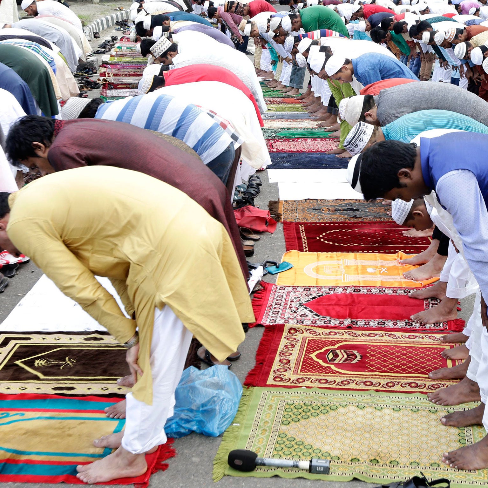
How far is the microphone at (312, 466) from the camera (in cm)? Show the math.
Edges: (227, 458), (329, 471)
Physical size parallel to the image plane ≈ 37.7 cm
Size in the image = √((329 − 227)² + (471 − 458)²) = 103 px
Focal length ≈ 620 px
Depth = focal length × physical size ÷ size in the image = 620 × 37.7 ÷ 103 = 226.9 cm
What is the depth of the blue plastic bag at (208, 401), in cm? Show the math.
Edges: (174, 394), (241, 394)
Physical size parallel to the image plane ≈ 27.3 cm
Size in the image = 241 − 174 = 67 px
Depth = focal length × physical size ÷ size in the image = 620 × 27.3 ÷ 67 = 252.6 cm
